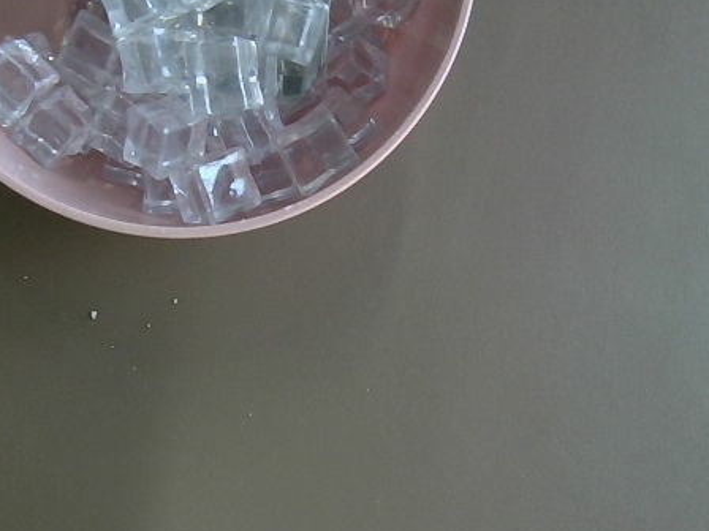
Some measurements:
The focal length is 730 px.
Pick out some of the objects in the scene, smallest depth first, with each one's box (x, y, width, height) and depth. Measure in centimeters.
clear ice cube: [187, 36, 77, 79]; 24.9 cm
clear ice cube: [117, 27, 79, 66]; 25.3 cm
clear ice cube: [123, 96, 84, 83]; 25.3 cm
clear ice cube: [280, 104, 79, 92]; 25.8 cm
clear ice cube: [323, 85, 54, 64]; 26.6 cm
clear ice cube: [90, 88, 45, 75]; 27.5 cm
clear ice cube: [11, 87, 79, 81]; 27.6 cm
clear ice cube: [141, 175, 38, 40]; 27.8 cm
clear ice cube: [55, 11, 65, 89]; 28.1 cm
clear ice cube: [324, 38, 65, 65]; 28.6 cm

